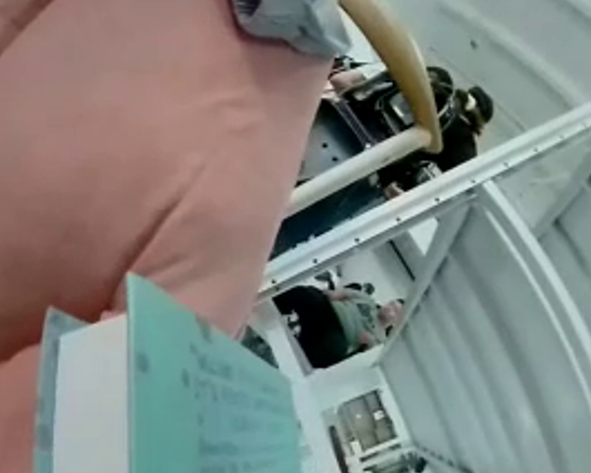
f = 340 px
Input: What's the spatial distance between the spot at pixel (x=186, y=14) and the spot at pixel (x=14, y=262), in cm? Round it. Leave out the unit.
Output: 16
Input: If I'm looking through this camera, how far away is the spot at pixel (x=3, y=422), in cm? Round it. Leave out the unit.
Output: 9
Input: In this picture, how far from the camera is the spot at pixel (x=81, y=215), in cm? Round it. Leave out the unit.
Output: 12
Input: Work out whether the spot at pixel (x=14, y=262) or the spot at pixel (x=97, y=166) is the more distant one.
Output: spot at pixel (x=97, y=166)
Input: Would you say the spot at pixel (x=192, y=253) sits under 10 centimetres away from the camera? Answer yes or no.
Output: No
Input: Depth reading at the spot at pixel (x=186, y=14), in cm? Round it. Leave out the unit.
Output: 17
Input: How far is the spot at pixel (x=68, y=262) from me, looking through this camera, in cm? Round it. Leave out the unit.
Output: 12
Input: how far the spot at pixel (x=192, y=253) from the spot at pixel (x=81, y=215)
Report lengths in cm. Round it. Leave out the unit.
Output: 5
